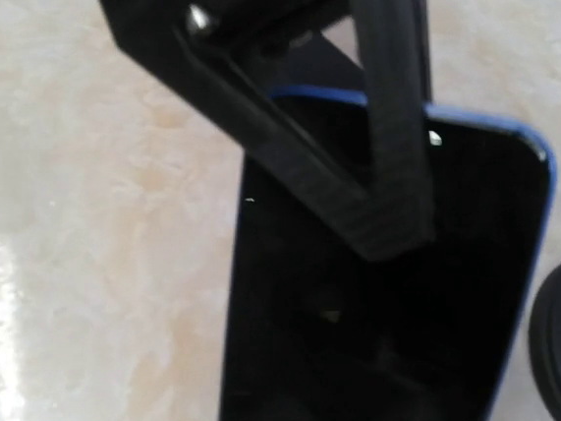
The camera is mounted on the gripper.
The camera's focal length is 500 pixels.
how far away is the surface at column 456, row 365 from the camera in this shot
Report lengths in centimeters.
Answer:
11cm
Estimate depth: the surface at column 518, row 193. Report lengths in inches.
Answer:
4in
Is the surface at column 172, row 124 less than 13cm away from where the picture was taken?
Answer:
no
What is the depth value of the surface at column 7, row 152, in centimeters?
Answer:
23cm
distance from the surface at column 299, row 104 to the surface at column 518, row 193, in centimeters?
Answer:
5cm
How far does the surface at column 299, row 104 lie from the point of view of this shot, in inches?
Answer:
4in
